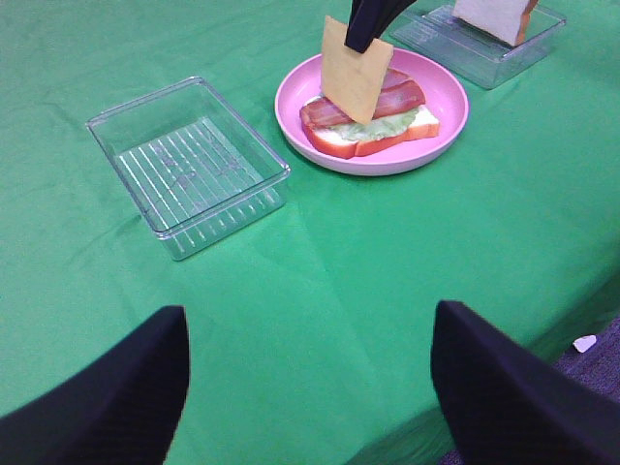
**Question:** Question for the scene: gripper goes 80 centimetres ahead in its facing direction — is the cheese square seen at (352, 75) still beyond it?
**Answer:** No.

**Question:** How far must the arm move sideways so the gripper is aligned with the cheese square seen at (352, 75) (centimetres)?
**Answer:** Right: 4.8 centimetres.

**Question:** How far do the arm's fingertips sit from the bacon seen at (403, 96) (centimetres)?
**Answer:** 44.4 centimetres.

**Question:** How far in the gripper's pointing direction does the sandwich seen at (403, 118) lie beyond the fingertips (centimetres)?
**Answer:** 40.9 centimetres.

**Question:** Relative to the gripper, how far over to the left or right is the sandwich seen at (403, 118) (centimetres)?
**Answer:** Right: 10.7 centimetres.

